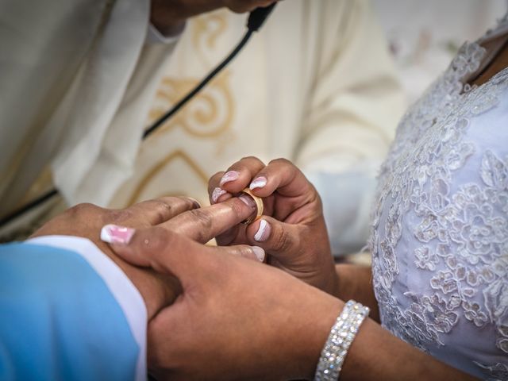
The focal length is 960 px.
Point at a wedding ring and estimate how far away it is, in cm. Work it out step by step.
Pixel: (257, 205)
Endpoints: (249, 189), (255, 220)
Apparent span = √((255 − 249)² + (220 − 189)²) = 32 px
True span ≈ 2.1 cm
Distance from the camera = focal length × true span / apparent span = 960 × 2.1 / 32 = 63.0 cm
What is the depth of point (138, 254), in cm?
54.3
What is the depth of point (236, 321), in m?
0.542
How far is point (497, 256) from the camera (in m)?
0.557
